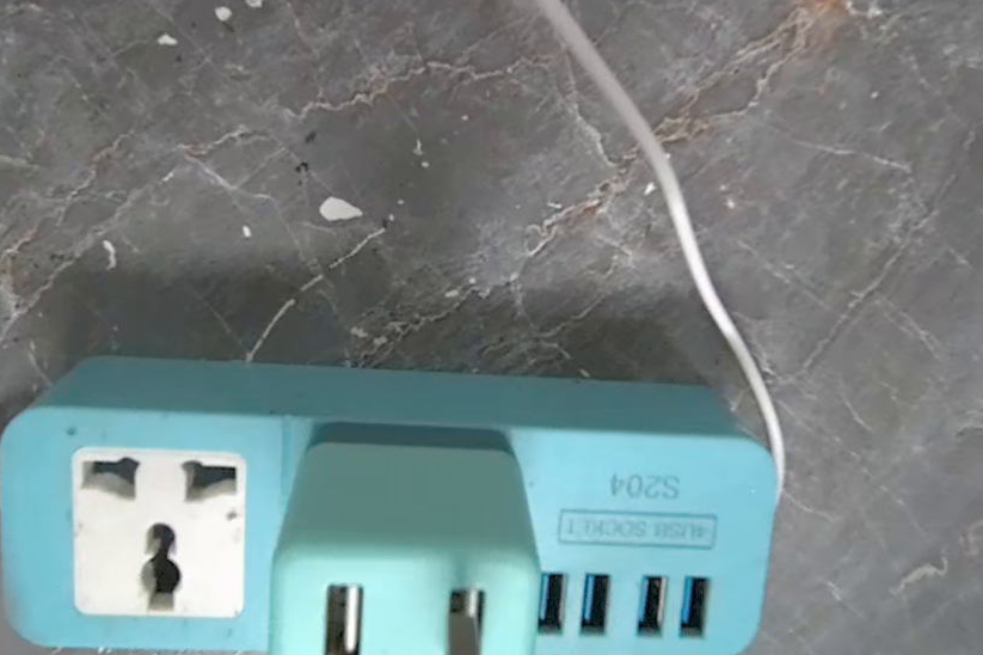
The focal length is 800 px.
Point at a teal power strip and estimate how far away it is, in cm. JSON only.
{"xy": [158, 451], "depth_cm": 16.0}
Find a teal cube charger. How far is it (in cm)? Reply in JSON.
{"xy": [404, 545], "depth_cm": 12.0}
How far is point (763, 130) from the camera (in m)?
0.19
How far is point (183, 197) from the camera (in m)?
0.18
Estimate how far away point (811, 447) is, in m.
0.20
